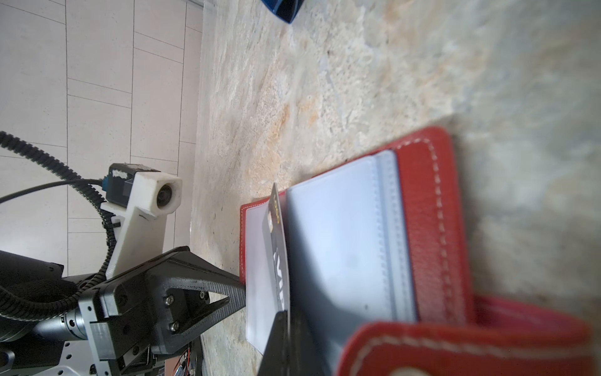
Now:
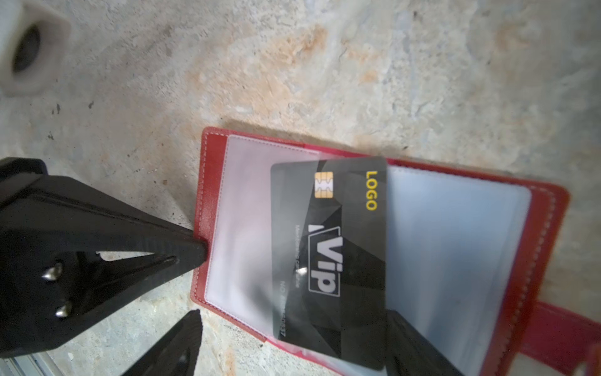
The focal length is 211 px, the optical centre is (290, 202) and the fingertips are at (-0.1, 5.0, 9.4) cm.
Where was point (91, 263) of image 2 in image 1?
[196, 303]
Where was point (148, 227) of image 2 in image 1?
[213, 275]
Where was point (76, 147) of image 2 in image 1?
[219, 235]
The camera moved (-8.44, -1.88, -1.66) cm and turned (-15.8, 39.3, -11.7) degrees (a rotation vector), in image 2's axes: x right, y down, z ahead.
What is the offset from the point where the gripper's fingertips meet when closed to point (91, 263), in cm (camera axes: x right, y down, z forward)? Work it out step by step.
In image 1: (196, 303)
Lens distortion: small
Without the rotation = (196, 303) rotated by (15.8, -39.3, 11.7) degrees = (-126, 239)
Shift in x = -126 - 91 = -217 px
Pixels from centre = -126 - 290 = -416 px
Depth = (focal length · move right - pixels from centre · move ahead) / shift = (211 · (-8.44) - (-416) · (-1.66)) / (-217) = (-1780.84 - 690.56) / (-217) = -2471.4 / (-217) = 11.4 cm
Right of the camera ≈ -10.8 cm
Down from the camera ≈ 3.0 cm
From the fingertips = (right, down, depth) - fingertips = (-10.8, 3.0, 11.4) - (-0.1, 5.0, 9.4) = (-10.7, -2.0, 2.0) cm
If I closed now, would that point be between the fingertips? no
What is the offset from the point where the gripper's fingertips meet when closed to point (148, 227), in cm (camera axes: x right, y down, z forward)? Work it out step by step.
In image 1: (213, 275)
Lens distortion: small
Without the rotation = (213, 275) rotated by (15.8, -39.3, 11.7) degrees = (-69, 193)
Shift in x = -69 - 148 = -217 px
Pixels from centre = -69 - 290 = -359 px
Depth = (focal length · move right - pixels from centre · move ahead) / shift = (211 · (-8.44) - (-359) · (-1.66)) / (-217) = (-1780.84 - 595.94) / (-217) = -2376.78 / (-217) = 11.0 cm
Right of the camera ≈ -7.4 cm
Down from the camera ≈ 1.1 cm
From the fingertips = (right, down, depth) - fingertips = (-7.4, 1.1, 11.0) - (-0.1, 5.0, 9.4) = (-7.3, -3.9, 1.6) cm
If I closed now, would that point be between the fingertips? no
